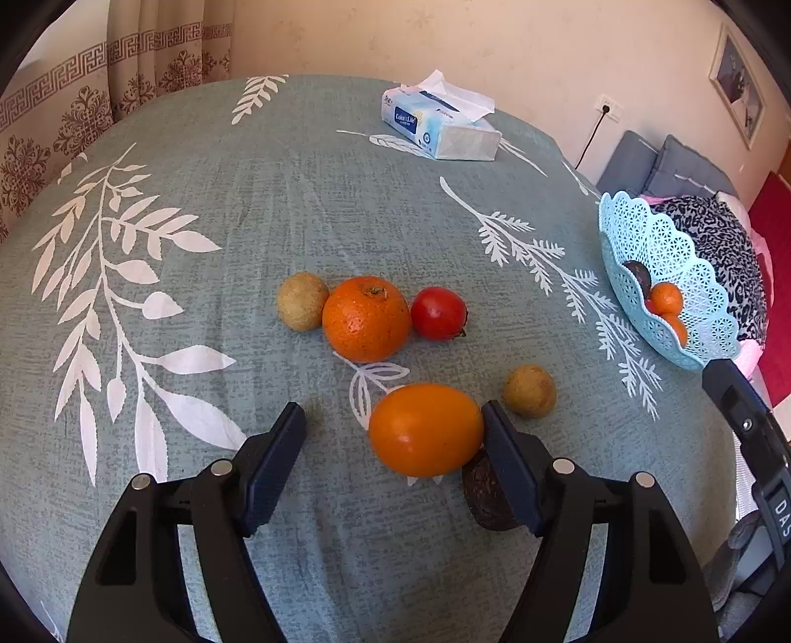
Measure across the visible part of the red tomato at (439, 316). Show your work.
True size ~ 2.6 cm
Endpoints: (439, 286), (439, 341)
Apparent size = 341 - 286 = 55 px
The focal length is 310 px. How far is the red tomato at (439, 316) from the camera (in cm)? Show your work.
Distance = focal length * true size / apparent size = 310 * 2.6 / 55 = 14.7 cm
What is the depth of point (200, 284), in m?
0.145
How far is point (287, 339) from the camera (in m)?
0.140
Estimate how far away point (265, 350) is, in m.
0.134
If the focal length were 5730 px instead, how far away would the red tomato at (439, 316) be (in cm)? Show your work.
Distance = focal length * true size / apparent size = 5730 * 2.6 / 55 = 270.9 cm
